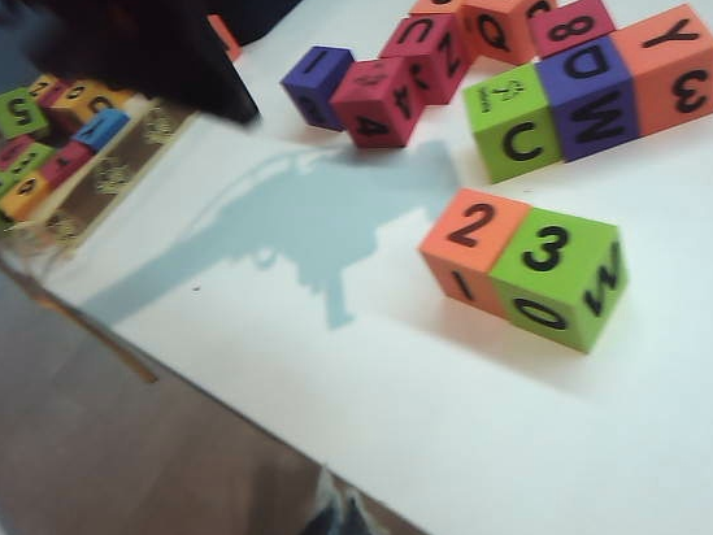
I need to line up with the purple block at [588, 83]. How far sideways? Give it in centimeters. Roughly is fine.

Right: 12 cm.

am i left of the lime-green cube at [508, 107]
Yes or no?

Yes.

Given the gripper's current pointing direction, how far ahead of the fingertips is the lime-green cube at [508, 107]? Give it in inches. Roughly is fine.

13 in.

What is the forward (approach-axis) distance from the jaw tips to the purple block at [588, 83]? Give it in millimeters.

315 mm.

